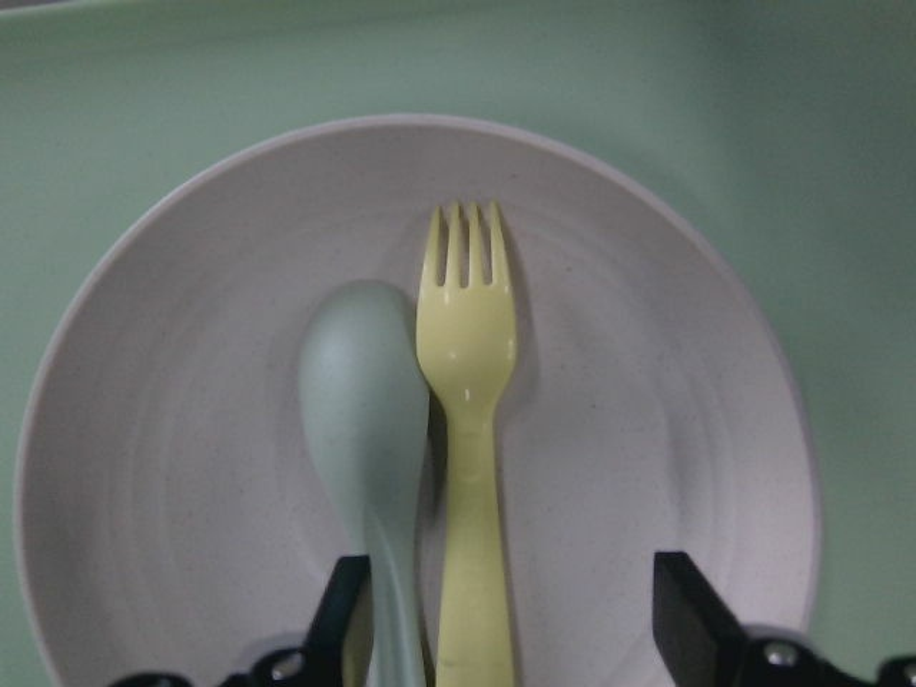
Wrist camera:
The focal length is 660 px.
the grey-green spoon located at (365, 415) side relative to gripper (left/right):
left
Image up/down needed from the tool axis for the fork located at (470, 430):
up
